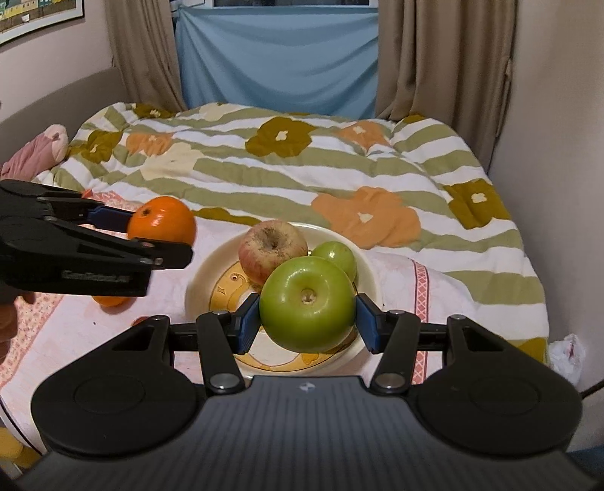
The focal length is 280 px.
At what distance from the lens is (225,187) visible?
2.653 feet

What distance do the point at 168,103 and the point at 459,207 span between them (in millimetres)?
1593

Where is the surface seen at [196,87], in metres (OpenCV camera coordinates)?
(-0.656, -0.878, 1.457)

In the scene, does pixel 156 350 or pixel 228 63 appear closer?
pixel 156 350

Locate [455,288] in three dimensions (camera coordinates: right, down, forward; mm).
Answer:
(182, 68, 303)

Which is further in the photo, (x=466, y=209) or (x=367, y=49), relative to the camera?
(x=367, y=49)

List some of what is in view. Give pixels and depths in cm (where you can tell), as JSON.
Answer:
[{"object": "small green apple", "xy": [338, 257]}, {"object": "striped flowered quilt", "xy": [302, 165], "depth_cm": 84.0}, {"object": "pink cloth", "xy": [94, 333], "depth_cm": 25.2}, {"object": "reddish apple", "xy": [271, 244], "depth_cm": 27.8}, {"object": "bowl", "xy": [199, 272], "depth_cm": 29.1}, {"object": "big green apple", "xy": [308, 302], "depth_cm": 12.1}]

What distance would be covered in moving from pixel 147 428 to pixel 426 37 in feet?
4.078

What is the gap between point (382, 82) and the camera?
3.645 ft

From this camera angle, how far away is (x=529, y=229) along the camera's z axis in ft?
2.652

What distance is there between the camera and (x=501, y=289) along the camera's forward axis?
47.1 centimetres

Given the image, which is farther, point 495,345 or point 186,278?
point 186,278

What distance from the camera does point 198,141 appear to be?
101.1 cm

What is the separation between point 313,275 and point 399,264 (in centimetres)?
24.7

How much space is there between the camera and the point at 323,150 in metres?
0.847

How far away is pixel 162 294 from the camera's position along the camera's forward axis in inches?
11.96

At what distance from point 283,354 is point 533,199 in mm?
1045

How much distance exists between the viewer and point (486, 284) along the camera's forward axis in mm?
488
